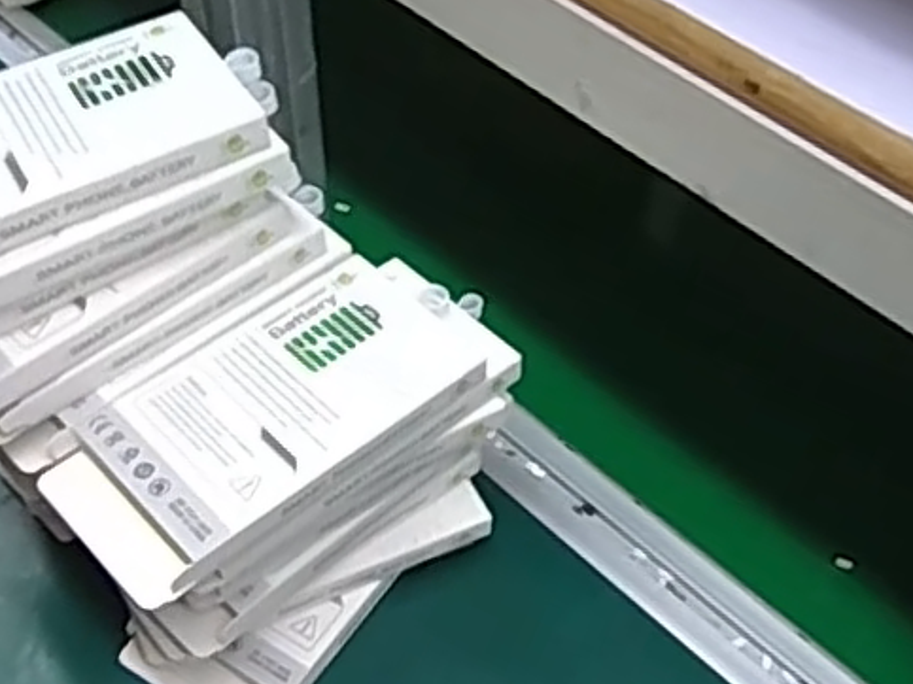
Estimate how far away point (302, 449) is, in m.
0.404
